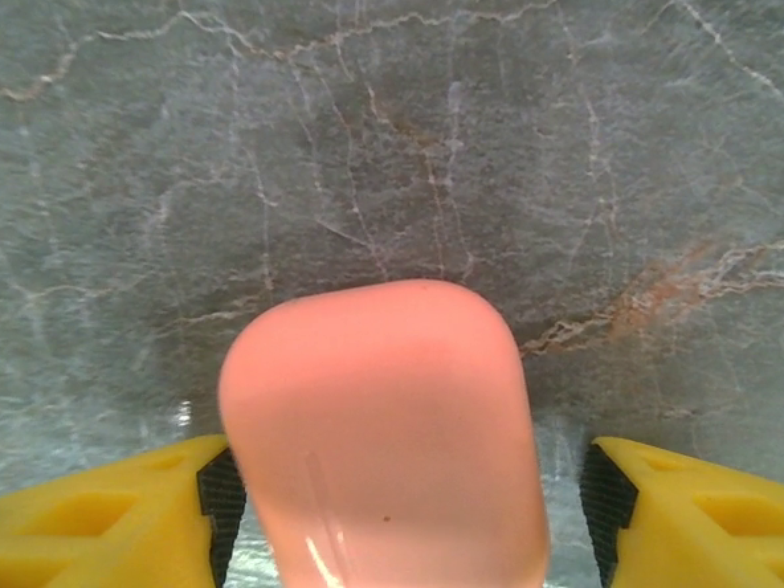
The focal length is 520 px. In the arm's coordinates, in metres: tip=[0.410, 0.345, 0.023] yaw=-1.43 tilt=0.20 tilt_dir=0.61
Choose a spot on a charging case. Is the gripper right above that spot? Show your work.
Charging case: pixel (388, 429)
Where the gripper would land: (413, 460)
Gap right in the picture: about -0.002 m
Gap up in the picture: about 0.017 m
Picture right, in the arm's axes = (cos(yaw), sin(yaw)) = (cos(-1.43), sin(-1.43)) = (0.140, -0.990)
Picture up, in the arm's axes = (-sin(yaw), cos(yaw)) = (0.990, 0.140)
Move = gap right * picture right + gap up * picture up = -0.002 * (0.140, -0.990) + 0.017 * (0.990, 0.140) = (0.017, 0.004) m
Target = tip + move = (0.410, 0.345) + (0.017, 0.004) = (0.427, 0.349) m
Length of the move = sqrt(0.017^2 + 0.004^2) = 0.017 m
Lined up (within 0.02 m)? 0.017 < 0.02, so yes
